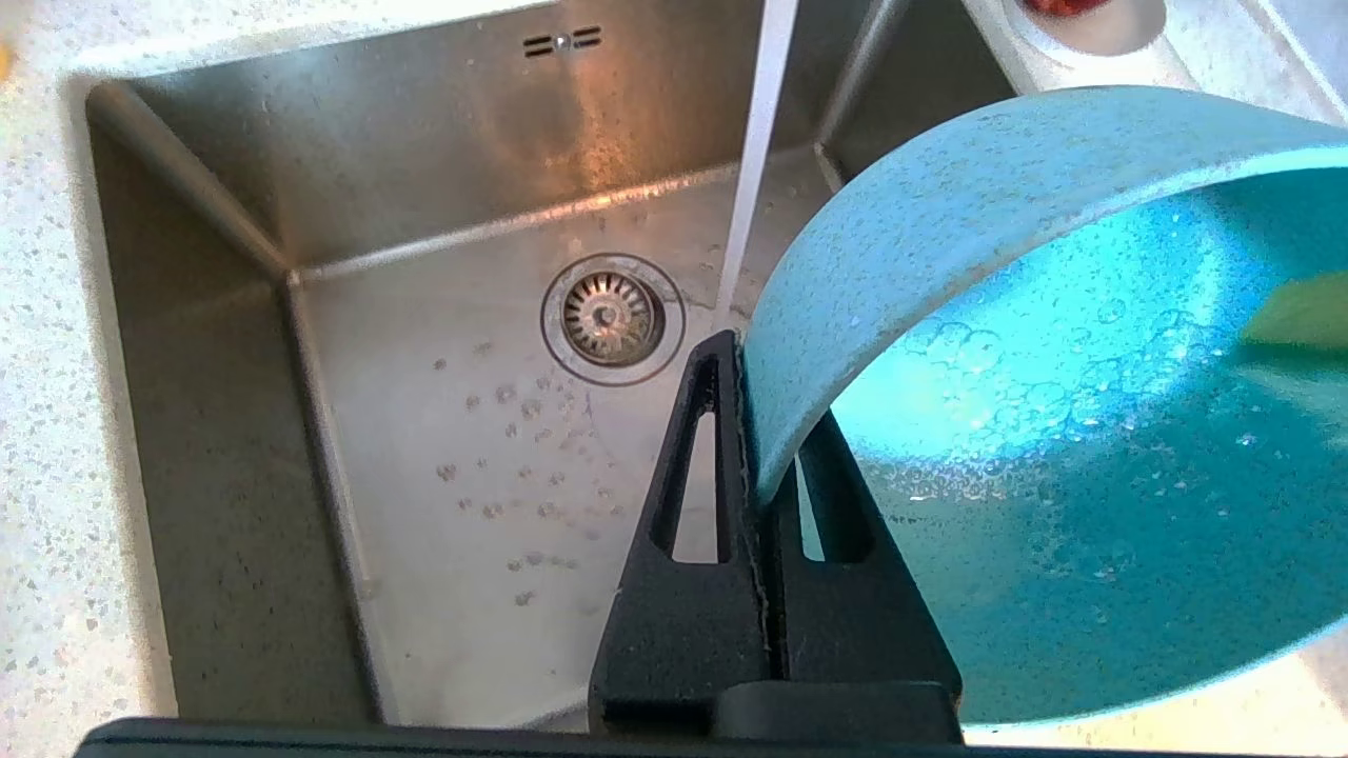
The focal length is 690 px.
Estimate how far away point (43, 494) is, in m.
0.27
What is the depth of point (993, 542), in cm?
17.2
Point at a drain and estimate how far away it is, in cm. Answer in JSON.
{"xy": [611, 301], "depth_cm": 56.1}
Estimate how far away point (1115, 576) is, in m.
0.16
